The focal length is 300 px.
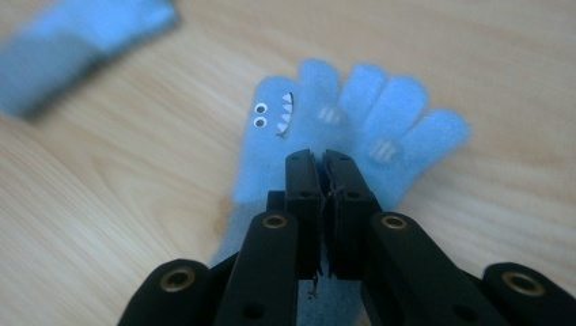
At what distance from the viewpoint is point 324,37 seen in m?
0.187

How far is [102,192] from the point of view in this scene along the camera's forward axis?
0.504 feet

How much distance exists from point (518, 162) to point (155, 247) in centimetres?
18.3

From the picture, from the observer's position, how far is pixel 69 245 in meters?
0.143

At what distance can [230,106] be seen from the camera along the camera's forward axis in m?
0.170

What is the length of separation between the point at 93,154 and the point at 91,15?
98 millimetres

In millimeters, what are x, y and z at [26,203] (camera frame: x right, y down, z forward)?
(-137, 21, 154)

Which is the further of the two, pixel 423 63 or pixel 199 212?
pixel 423 63

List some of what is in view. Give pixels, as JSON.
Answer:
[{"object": "shark-face glove", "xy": [353, 128]}]

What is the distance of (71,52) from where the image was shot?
0.177 m

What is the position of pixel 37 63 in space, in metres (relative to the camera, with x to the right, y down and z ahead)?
(-0.146, -0.058, 0.171)

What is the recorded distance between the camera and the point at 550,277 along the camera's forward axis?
12.5cm

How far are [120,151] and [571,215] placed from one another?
226 mm

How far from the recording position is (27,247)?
0.144 m

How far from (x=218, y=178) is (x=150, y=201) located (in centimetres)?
3.6

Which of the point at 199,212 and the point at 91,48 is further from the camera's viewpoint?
the point at 91,48

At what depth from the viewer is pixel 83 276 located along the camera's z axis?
137mm

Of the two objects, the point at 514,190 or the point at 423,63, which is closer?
the point at 514,190
